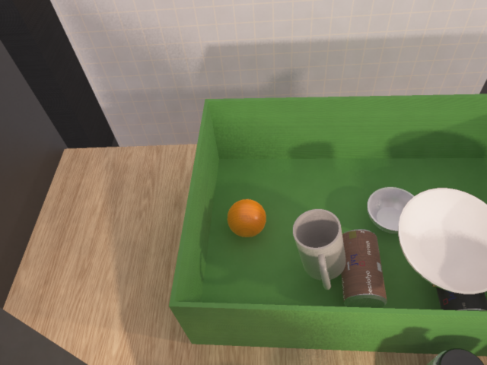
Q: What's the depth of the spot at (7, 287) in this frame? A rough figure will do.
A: 0.73m
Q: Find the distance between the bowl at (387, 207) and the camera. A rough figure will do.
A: 0.78m
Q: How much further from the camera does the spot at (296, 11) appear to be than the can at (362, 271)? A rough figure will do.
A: 0.32m
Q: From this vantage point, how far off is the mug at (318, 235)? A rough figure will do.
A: 0.68m
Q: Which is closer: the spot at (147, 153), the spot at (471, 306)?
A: The spot at (471, 306)
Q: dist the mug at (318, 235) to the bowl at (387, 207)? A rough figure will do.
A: 0.19m
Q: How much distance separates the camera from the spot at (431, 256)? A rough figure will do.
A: 0.61m
